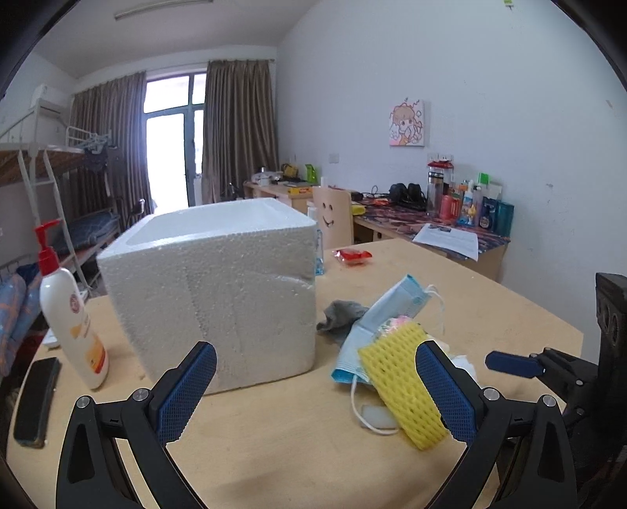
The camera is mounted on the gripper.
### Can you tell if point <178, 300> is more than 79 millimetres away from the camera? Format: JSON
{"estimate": true}

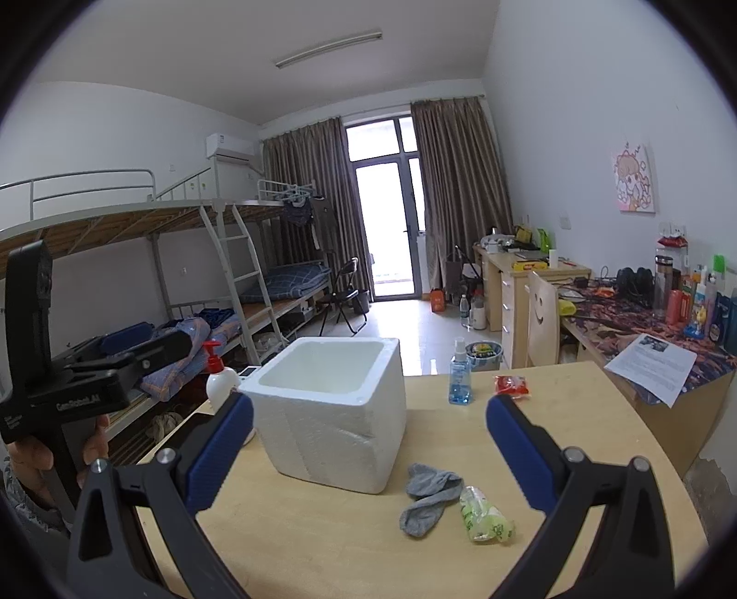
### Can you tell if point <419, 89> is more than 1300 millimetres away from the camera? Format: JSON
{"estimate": true}

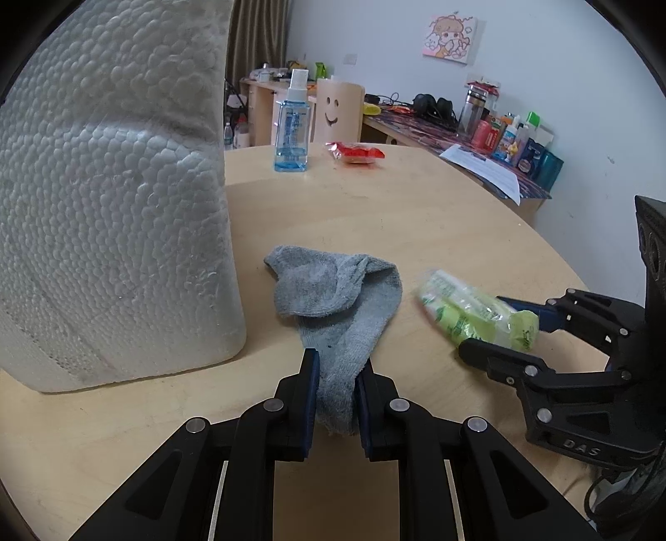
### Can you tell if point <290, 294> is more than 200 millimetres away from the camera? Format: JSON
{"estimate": false}

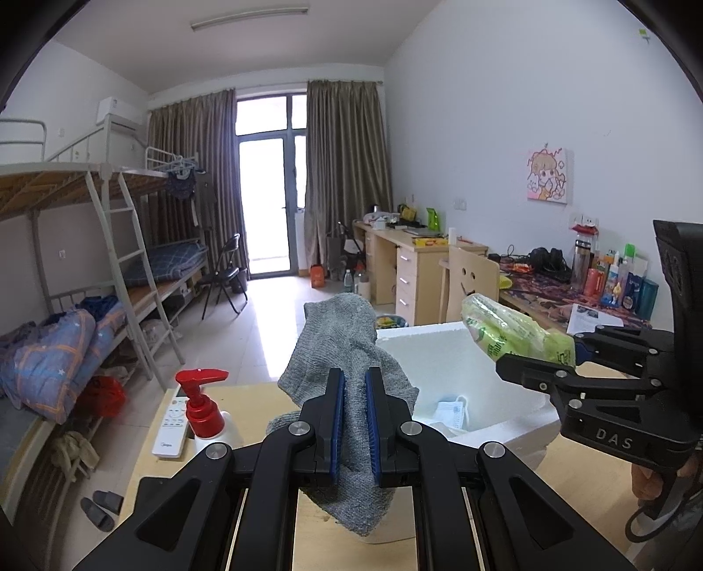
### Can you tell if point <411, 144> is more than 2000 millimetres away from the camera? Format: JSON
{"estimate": true}

